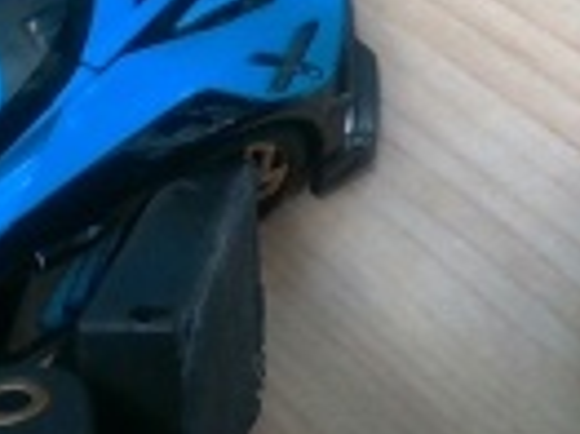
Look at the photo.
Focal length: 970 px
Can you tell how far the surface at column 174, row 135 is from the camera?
about 93 mm
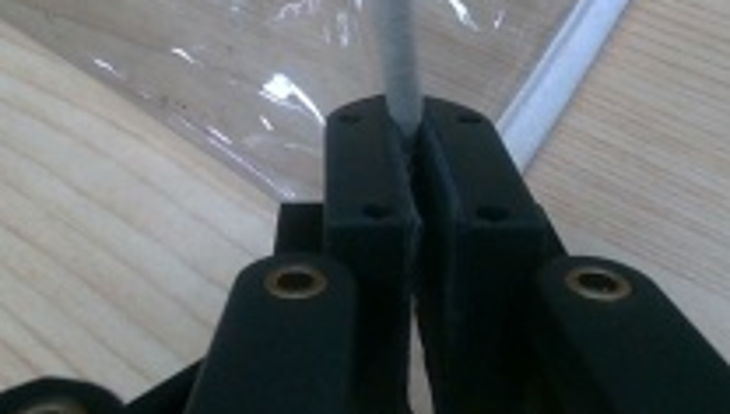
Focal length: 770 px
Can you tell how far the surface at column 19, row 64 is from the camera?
about 165 mm
